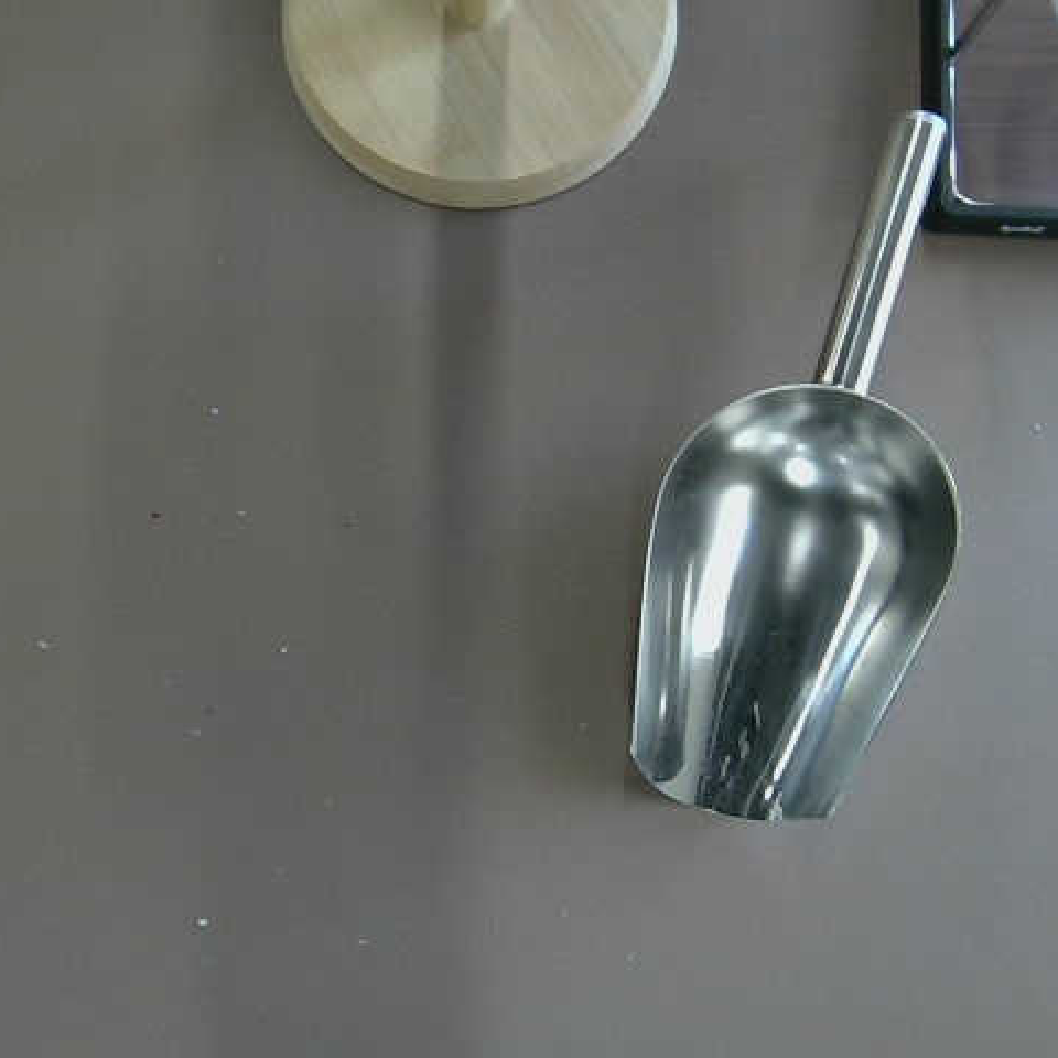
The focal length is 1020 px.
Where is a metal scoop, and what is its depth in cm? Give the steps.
Location: (805, 534)
Edge pixels: (711, 811), (941, 123)
Apparent size = √((941 - 711)² + (811 - 123)²) = 725 px
Physical size ≈ 23.7 cm
Depth = focal length × physical size / apparent size = 1020 × 23.7 / 725 = 33.3 cm
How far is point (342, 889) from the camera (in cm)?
35.1
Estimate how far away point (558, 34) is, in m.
0.382
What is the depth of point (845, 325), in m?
0.328
